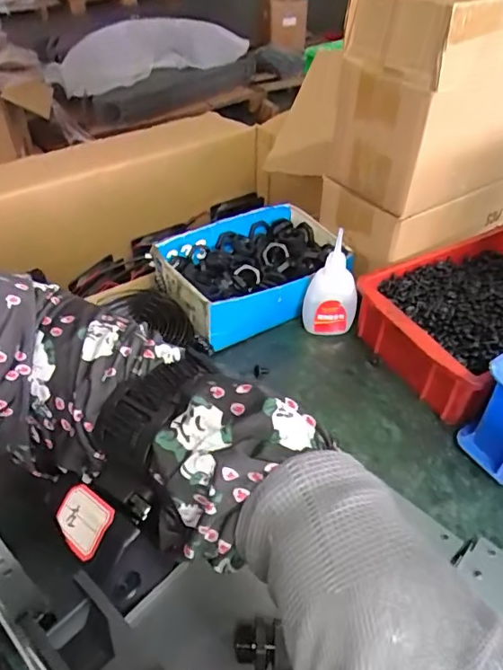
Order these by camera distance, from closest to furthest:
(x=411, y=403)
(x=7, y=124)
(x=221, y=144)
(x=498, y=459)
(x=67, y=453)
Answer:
1. (x=67, y=453)
2. (x=498, y=459)
3. (x=411, y=403)
4. (x=221, y=144)
5. (x=7, y=124)

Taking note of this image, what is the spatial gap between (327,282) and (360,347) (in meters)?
0.066

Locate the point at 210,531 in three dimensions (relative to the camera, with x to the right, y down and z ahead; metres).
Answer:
(-0.015, 0.074, 0.191)

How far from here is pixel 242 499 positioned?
0.588 ft

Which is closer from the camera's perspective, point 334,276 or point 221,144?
point 334,276

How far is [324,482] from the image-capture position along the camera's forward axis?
0.166 metres

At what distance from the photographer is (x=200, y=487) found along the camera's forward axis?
19.1 cm

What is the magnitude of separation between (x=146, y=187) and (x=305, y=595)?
32.17 inches

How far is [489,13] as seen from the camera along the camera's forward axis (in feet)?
1.164

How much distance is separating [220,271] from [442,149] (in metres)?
0.216

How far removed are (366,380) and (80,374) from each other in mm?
255

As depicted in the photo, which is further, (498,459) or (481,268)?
(481,268)

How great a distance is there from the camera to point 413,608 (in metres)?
0.134

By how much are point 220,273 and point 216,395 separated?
0.273 metres

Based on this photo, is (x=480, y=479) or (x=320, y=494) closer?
(x=320, y=494)

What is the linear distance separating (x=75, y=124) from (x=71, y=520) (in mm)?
2759

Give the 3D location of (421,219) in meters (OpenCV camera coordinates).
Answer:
(0.146, -0.099, 0.436)

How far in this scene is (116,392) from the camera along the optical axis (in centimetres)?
23.4

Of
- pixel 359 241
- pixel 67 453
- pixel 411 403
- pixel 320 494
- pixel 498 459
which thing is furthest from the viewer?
pixel 359 241

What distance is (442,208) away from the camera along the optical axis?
444 millimetres

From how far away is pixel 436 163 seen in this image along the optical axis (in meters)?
0.432

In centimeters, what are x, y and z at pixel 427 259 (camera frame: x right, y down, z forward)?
(15.5, -6.7, 44.6)

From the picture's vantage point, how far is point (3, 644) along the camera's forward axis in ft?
1.259
